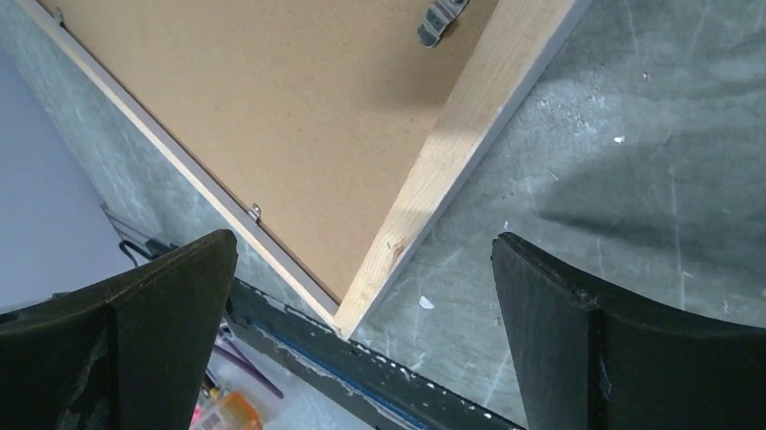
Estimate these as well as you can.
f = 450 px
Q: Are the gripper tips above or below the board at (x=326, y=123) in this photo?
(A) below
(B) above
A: A
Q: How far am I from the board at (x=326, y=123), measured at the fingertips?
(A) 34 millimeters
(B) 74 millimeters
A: B
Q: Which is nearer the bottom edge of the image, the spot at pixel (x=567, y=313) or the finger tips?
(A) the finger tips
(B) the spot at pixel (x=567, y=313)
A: B
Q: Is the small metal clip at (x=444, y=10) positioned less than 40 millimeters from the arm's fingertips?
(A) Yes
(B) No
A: B
